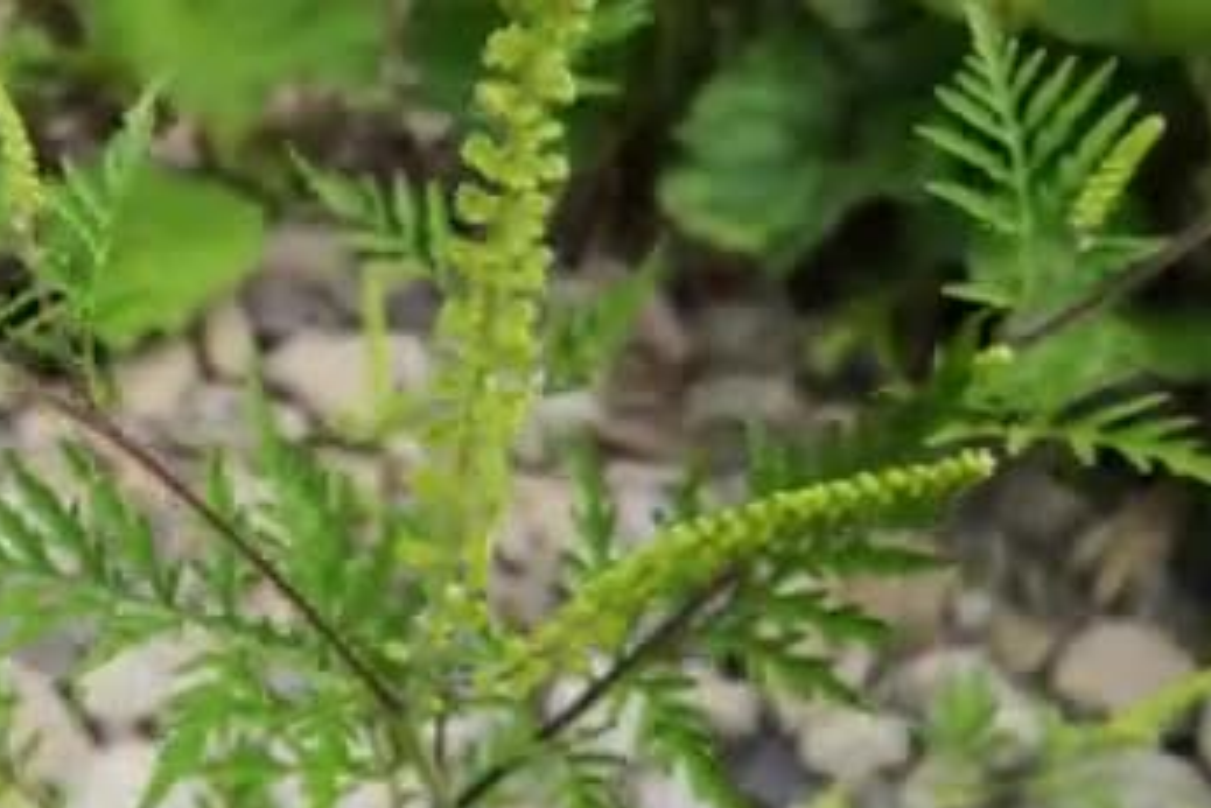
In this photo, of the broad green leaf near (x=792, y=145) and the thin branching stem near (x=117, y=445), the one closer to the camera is the thin branching stem.
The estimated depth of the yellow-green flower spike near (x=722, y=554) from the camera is 26.5 inches.
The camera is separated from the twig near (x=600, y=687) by 30.1 inches.
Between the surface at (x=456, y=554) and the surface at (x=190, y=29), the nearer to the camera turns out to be the surface at (x=456, y=554).
